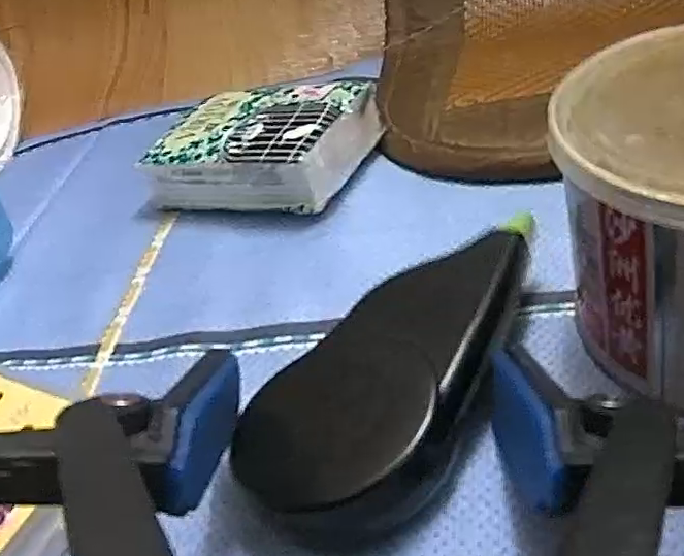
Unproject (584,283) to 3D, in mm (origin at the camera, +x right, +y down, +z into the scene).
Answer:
(49, 2, 150)

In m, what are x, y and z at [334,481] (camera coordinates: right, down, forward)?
(-0.001, 0.032, 0.119)

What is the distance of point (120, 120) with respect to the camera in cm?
34.0

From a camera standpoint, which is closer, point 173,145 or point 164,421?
point 164,421

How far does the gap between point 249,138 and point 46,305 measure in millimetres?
84

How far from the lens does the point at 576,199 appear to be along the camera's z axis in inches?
5.48

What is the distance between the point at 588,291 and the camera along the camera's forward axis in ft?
0.49

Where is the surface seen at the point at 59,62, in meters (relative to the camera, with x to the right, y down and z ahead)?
(-0.150, -0.111, 0.376)

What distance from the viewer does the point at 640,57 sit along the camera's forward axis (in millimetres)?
155

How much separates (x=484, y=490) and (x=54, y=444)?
76mm

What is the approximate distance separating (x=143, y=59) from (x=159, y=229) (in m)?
0.15

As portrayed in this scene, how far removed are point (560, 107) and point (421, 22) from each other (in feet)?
0.65

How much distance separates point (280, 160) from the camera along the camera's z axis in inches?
8.90

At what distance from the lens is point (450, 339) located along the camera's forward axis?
0.436ft

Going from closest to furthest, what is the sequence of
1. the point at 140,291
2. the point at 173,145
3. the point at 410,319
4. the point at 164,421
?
1. the point at 164,421
2. the point at 410,319
3. the point at 140,291
4. the point at 173,145

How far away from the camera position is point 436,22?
32.4 cm

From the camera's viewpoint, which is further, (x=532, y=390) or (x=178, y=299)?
(x=178, y=299)

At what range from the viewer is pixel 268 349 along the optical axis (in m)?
0.19

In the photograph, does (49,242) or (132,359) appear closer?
(132,359)

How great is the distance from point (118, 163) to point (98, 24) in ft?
0.38

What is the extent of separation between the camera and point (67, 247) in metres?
0.26

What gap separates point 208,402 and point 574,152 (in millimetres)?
77

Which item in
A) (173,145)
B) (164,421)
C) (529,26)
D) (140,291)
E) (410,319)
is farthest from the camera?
(529,26)
